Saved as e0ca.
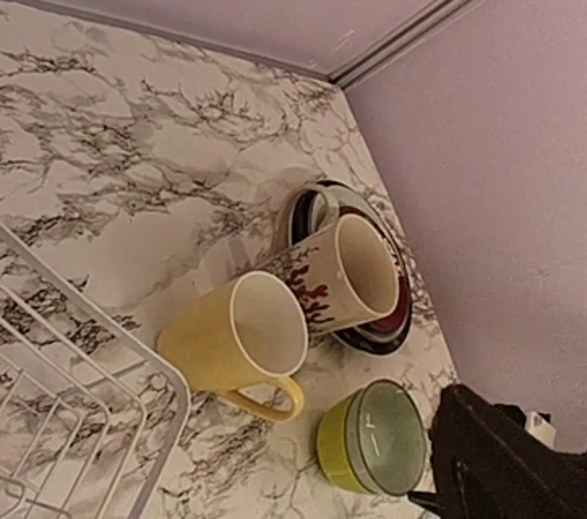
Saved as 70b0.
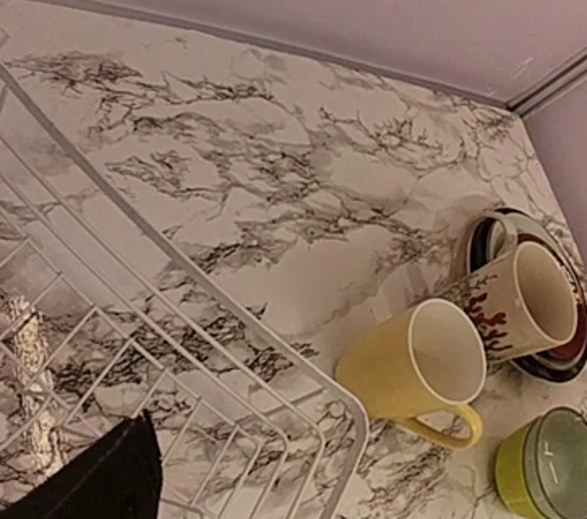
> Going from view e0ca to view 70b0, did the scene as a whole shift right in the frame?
yes
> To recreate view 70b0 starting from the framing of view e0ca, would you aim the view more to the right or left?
left
